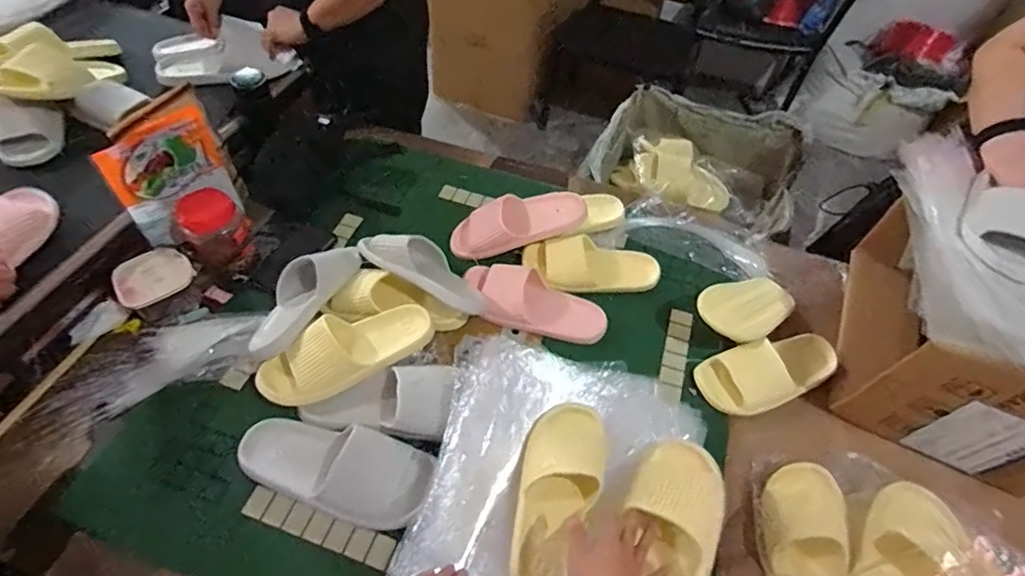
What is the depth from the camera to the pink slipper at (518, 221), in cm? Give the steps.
Opposite edges: (449, 244), (584, 201)
Physical size across the view ≈ 26.5 cm
Size in pixels = √((584 − 449)² + (244 − 201)²) = 142 px
Focal length ≈ 520 px
Depth = focal length × physical size / size in pixels = 520 × 26.5 / 142 = 97.0 cm
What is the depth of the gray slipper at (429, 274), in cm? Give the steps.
Opposite edges: (358, 240), (485, 310)
Physical size across the view ≈ 24.2 cm
Size in pixels = √((485 − 358)² + (310 − 240)²) = 145 px
Depth = focal length × physical size / size in pixels = 520 × 24.2 / 145 = 86.8 cm
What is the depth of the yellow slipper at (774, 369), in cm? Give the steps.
Opposite edges: (703, 396), (832, 346)
Physical size across the view ≈ 22.7 cm
Size in pixels = √((832 − 703)² + (396 − 346)²) = 138 px
Depth = focal length × physical size / size in pixels = 520 × 22.7 / 138 = 85.5 cm
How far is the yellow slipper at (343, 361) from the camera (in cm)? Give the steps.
Opposite edges: (258, 392), (421, 305)
Physical size across the view ≈ 28.4 cm
Size in pixels = √((421 − 258)² + (392 − 305)²) = 185 px
Depth = focal length × physical size / size in pixels = 520 × 28.4 / 185 = 79.8 cm
